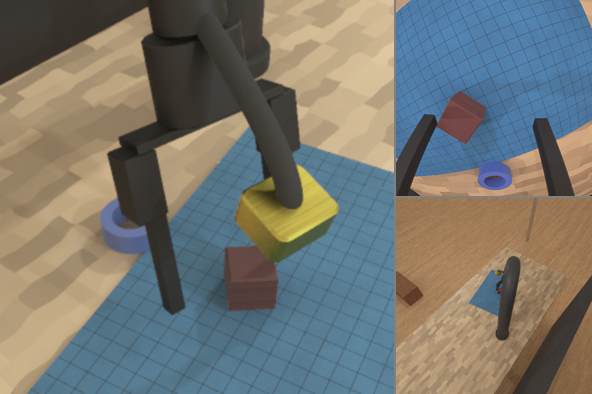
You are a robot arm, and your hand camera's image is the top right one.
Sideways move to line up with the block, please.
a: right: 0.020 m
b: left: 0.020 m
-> b
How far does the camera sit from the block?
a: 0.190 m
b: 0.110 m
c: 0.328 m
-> b
